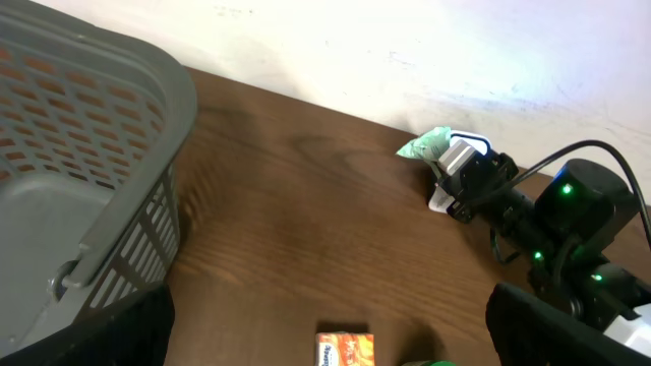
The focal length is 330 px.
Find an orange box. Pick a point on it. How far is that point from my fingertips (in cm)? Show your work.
Where the fingertips would meet: pixel (324, 300), depth: about 9.5 cm
Orange box: pixel (344, 349), depth: about 40.4 cm
Forward = object depth - fingertip depth = 40.4 - 9.5 = 30.9 cm
Right of the fingertips: about 2.1 cm
Down from the fingertips: about 17.0 cm
Total distance = sqrt(forward^2 + right^2 + down^2) = sqrt(30.9^2 + 2.1^2 + 17.0^2) = 35.3 cm
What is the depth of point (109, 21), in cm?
56.6
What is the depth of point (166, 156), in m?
0.217
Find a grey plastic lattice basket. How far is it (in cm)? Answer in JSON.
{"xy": [98, 98], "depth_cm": 29.2}
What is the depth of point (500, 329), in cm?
9.0
